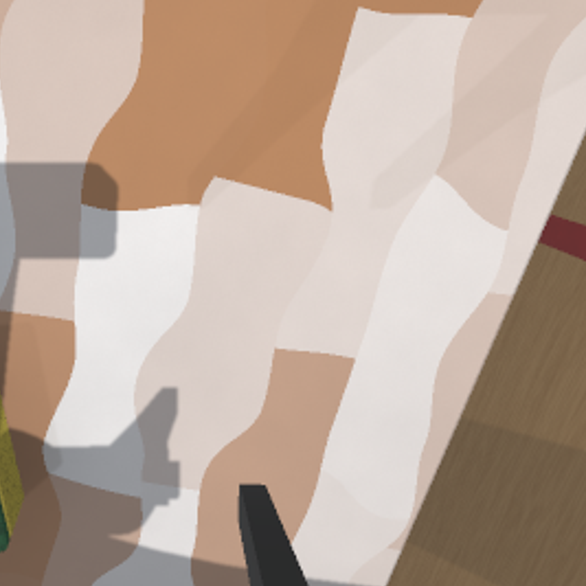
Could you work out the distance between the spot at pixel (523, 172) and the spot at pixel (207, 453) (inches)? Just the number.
5.9
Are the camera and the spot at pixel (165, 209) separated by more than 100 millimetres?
Yep
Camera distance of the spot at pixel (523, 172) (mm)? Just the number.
256
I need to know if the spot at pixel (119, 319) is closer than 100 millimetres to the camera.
Nope
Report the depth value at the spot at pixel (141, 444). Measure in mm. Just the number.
258
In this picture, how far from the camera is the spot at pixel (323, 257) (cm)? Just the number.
25.1
